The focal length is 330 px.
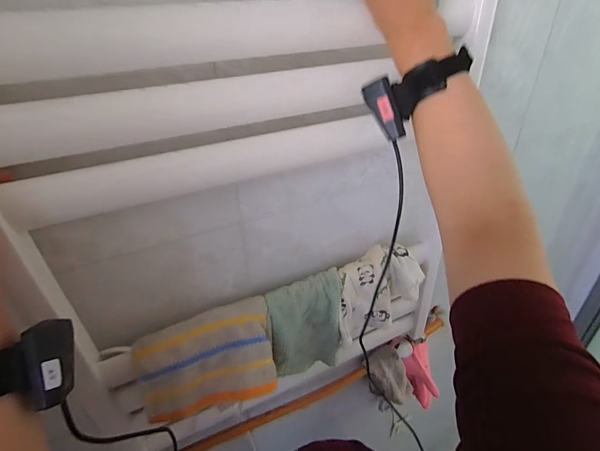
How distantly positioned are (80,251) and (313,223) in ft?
1.079

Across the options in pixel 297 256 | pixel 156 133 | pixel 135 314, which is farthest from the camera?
pixel 297 256

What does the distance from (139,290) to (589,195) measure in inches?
51.24

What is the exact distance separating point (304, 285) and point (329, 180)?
17.3 cm

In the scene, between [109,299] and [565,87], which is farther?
[565,87]

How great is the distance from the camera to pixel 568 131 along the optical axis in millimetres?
739

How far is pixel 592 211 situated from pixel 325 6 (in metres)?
1.167

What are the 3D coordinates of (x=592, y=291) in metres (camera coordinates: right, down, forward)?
(0.995, 0.225, 1.126)

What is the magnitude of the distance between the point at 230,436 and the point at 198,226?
0.447m

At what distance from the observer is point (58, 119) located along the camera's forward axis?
325 millimetres

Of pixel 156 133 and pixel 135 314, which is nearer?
pixel 156 133

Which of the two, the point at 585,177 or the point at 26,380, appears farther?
the point at 585,177

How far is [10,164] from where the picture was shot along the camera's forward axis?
310 millimetres

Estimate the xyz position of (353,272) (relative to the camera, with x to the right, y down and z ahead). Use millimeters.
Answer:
(91, 79, 560)

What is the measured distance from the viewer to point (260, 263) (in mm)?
545

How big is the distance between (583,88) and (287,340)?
0.773 meters

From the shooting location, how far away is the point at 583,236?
1093 mm

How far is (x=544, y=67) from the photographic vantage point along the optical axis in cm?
60.3

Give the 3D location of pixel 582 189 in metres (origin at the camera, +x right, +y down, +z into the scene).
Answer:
(0.906, -0.116, 1.059)

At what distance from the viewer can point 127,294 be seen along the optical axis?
45.7 centimetres

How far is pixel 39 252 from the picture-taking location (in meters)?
0.363

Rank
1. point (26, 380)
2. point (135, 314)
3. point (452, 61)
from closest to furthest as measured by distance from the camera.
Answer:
point (26, 380) → point (452, 61) → point (135, 314)

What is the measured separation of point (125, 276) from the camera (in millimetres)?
445
